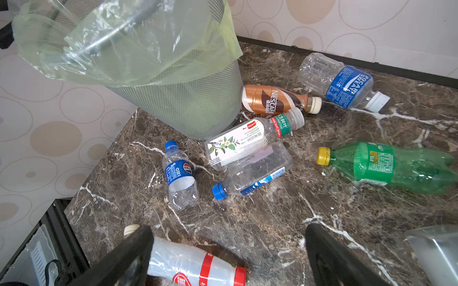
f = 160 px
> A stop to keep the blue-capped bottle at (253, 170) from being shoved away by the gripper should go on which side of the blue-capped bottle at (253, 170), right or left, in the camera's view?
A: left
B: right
B
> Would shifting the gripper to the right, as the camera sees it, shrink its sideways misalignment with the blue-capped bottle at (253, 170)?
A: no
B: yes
B
